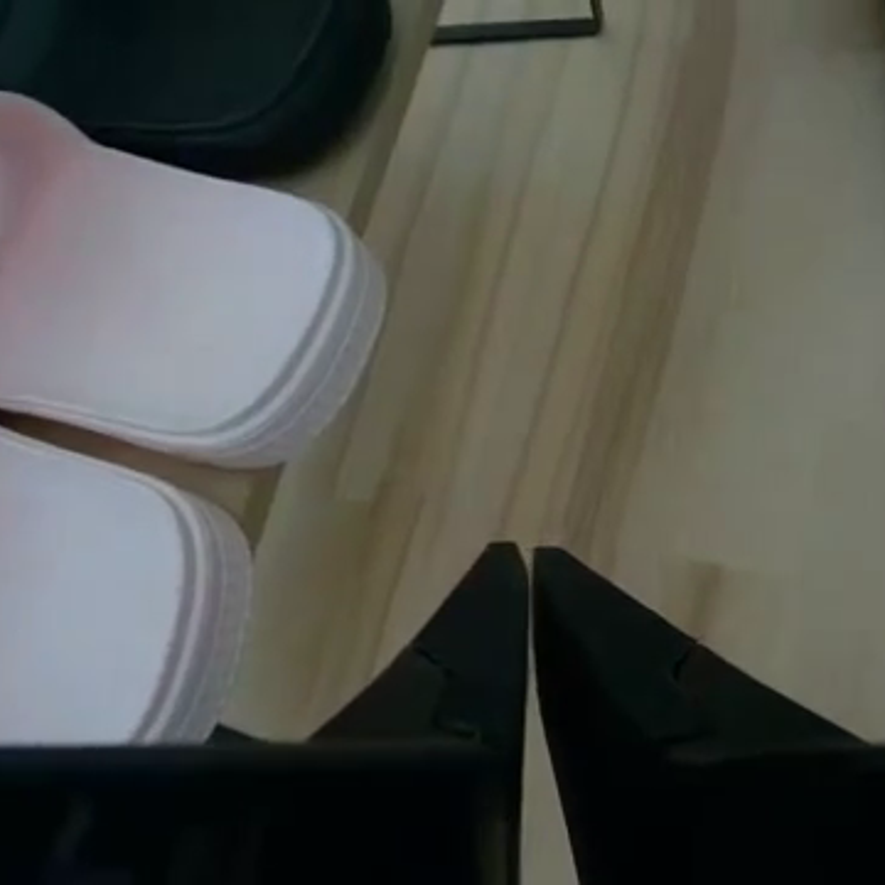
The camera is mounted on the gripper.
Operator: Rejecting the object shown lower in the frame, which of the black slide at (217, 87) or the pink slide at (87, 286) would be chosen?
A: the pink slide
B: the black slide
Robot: B: the black slide
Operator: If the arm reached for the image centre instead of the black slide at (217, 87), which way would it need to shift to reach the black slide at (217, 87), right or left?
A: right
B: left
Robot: B: left
